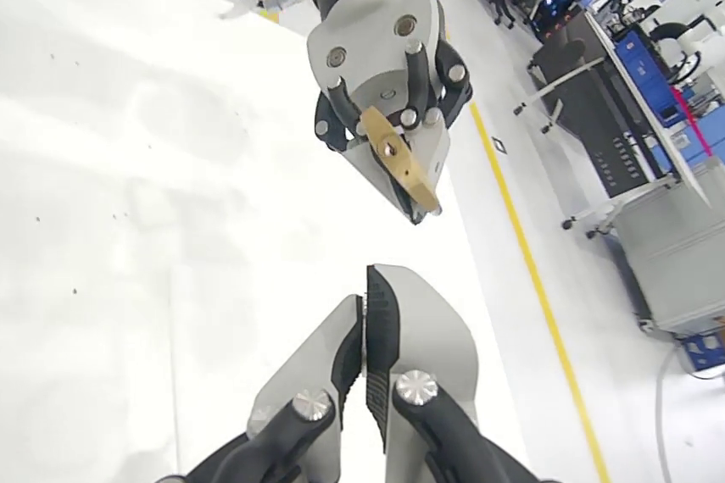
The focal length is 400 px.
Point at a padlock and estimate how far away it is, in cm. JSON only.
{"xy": [404, 163], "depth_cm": 17.6}
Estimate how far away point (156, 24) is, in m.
0.455
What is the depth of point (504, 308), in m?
1.894
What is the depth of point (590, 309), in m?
2.365
